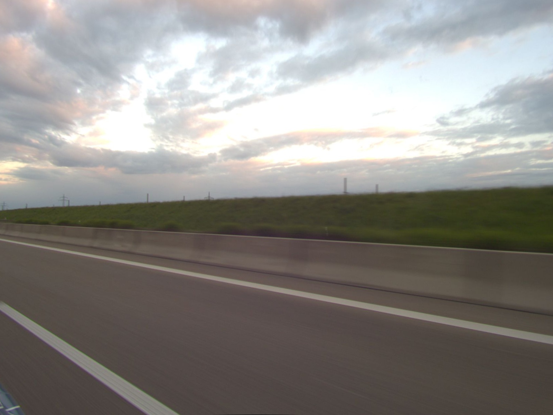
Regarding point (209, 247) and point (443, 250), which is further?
point (209, 247)

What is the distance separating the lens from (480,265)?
5603mm

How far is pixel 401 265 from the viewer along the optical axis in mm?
6344

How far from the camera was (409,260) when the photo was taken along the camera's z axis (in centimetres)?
626

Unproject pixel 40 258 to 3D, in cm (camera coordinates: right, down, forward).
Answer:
(-814, 171, 1149)

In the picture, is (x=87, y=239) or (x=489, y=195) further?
(x=489, y=195)

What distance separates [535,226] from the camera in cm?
2350

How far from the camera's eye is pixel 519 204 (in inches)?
1019

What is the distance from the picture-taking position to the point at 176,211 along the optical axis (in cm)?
5210

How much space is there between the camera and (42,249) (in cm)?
1473

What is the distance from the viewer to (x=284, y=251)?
8009mm

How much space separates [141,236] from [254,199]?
108 feet

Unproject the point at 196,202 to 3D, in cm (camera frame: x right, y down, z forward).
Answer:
(-1235, -78, 5264)

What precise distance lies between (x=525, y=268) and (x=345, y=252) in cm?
288

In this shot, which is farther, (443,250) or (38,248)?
(38,248)

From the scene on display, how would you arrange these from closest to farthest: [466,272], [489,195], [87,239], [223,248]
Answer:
[466,272] < [223,248] < [87,239] < [489,195]

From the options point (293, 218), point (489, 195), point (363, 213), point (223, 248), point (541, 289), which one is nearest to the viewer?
point (541, 289)

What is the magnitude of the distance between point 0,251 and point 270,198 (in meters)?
33.0

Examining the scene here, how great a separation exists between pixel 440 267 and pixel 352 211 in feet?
91.0

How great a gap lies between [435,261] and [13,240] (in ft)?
77.7

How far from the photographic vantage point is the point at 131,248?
40.1ft

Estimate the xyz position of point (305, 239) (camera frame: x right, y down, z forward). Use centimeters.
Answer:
(71, 75, 852)

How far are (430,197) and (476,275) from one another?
2742 centimetres
